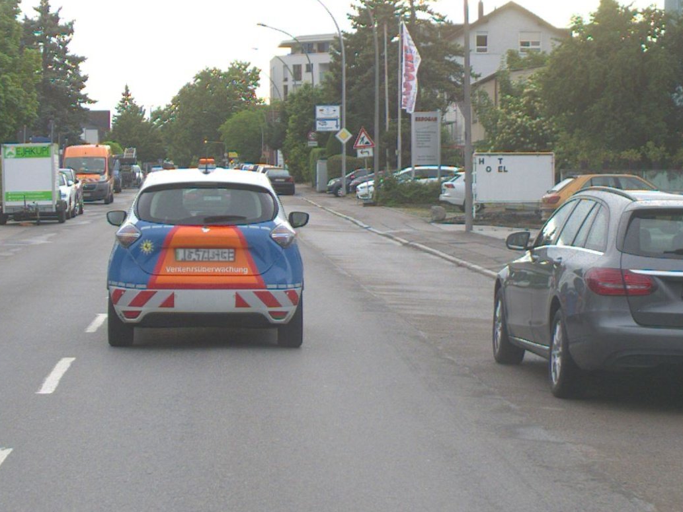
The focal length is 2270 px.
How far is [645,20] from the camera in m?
67.1

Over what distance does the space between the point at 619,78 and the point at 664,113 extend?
172 centimetres

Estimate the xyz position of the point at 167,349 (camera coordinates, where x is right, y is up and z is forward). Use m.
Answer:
(-1.47, -0.78, 19.11)

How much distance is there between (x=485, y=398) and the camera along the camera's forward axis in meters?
15.4

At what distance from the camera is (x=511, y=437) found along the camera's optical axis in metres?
13.2

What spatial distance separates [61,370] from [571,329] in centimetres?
454

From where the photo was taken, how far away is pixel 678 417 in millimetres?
14777

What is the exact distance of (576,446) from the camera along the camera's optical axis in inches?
507

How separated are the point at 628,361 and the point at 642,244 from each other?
78cm

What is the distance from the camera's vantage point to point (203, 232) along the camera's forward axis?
18728 mm

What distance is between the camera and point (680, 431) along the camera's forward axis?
13.9m

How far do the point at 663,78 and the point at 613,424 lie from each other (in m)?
54.4

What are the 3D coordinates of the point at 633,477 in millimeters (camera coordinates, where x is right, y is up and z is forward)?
(1480, -1121, 11628)

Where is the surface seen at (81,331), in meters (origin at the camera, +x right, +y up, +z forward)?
(-2.45, -0.72, 21.33)

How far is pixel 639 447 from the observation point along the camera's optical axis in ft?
42.5

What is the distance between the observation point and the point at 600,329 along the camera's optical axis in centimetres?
1487
